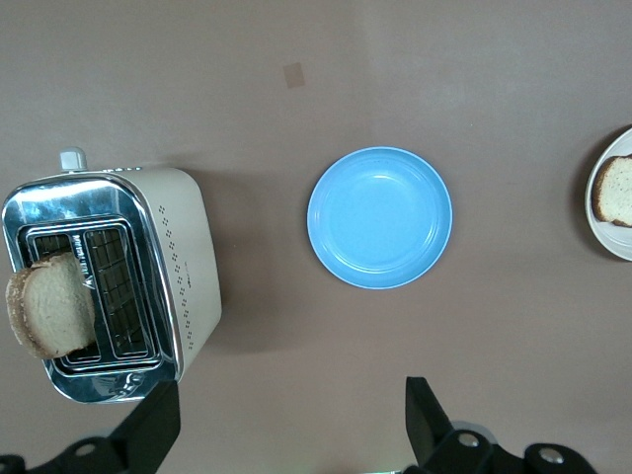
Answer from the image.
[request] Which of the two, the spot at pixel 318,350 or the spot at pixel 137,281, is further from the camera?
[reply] The spot at pixel 318,350
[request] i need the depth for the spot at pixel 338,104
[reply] Approx. 20.3 inches
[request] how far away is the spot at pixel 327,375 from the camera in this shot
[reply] Approx. 23.8 inches
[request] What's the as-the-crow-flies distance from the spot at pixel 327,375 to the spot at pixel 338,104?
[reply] Approx. 16.1 inches
